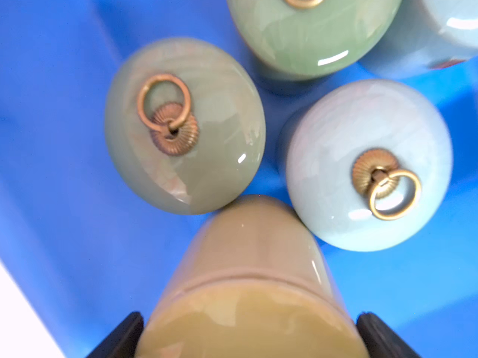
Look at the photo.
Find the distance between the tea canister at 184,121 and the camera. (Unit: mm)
approx. 107mm
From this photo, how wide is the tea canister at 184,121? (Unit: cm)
approx. 7.7cm
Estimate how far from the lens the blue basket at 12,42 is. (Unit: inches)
approx. 4.7in
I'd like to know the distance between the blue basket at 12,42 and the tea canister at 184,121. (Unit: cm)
approx. 9.4cm
